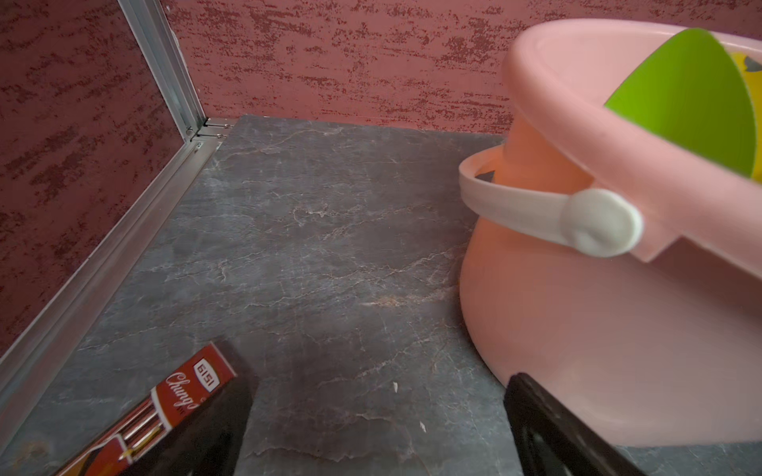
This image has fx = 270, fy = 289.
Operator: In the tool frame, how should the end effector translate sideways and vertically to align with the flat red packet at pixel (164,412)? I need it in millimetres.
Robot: 130 to the left and 75 down
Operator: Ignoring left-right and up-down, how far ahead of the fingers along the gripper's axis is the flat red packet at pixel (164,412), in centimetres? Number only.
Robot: 3.7
